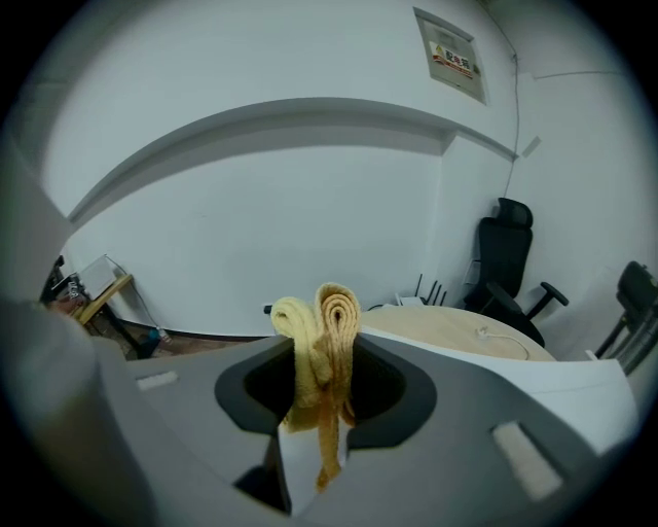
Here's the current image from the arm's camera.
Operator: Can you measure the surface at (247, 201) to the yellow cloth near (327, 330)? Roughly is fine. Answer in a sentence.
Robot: The direct distance between the surface at (247, 201) and the yellow cloth near (327, 330) works out to 832 mm.
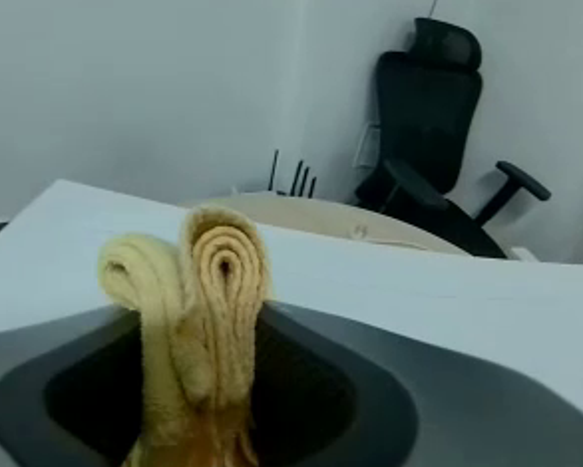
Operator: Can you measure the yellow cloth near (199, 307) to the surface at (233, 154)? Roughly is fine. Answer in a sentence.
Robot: The direct distance between the yellow cloth near (199, 307) and the surface at (233, 154) works out to 1070 mm.
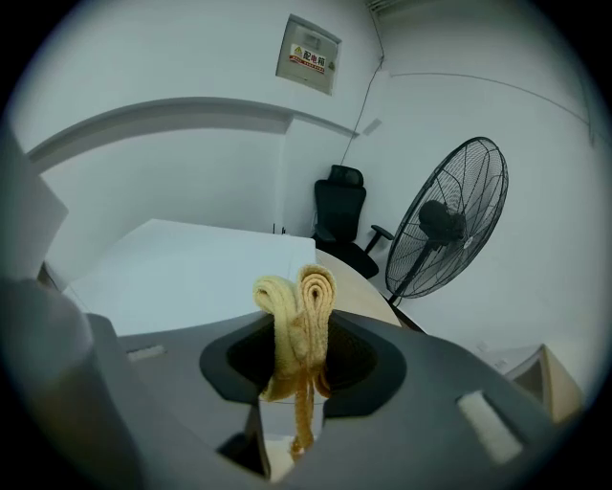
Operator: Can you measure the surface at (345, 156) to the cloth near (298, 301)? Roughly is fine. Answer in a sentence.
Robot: The direct distance between the surface at (345, 156) and the cloth near (298, 301) works out to 1414 mm.
